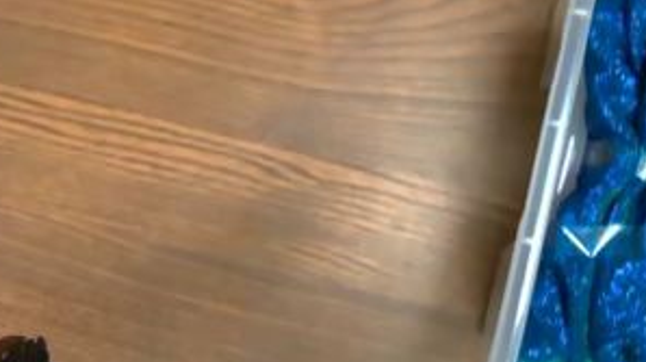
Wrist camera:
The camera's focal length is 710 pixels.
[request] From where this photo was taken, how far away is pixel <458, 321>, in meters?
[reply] about 0.417 m
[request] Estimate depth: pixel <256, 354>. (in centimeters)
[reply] about 42.1 cm
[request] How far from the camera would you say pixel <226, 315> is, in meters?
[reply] about 0.424 m
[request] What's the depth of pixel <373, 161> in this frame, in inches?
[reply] about 16.8 in
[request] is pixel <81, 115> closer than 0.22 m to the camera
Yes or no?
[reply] no
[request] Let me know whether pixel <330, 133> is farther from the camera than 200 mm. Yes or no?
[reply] yes
